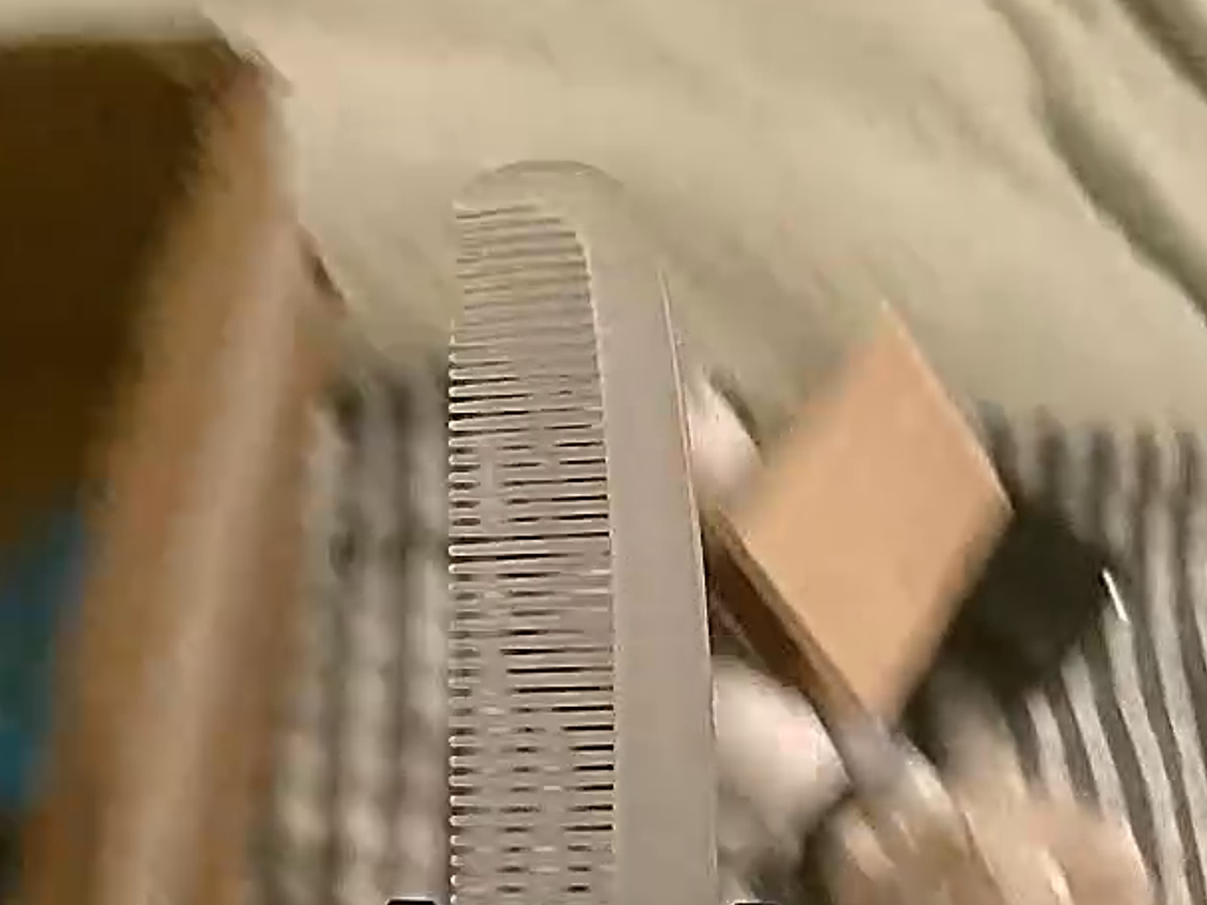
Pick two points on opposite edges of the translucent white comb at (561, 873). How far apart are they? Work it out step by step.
Actual size: about 2.8 cm
Edge pixels: (447, 873), (717, 874)
Apparent size = sqrt((717 - 447)^2 + (874 - 873)^2) = 270 px
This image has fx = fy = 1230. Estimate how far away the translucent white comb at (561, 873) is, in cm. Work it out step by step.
Distance from the camera = focal length * actual size / apparent size = 1230 * 2.8 / 270 = 12.8 cm
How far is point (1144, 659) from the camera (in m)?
0.400
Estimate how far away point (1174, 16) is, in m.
0.500
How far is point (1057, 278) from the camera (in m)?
0.426
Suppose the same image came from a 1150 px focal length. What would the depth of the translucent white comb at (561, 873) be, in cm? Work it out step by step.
Distance from the camera = focal length * actual size / apparent size = 1150 * 2.8 / 270 = 11.9 cm
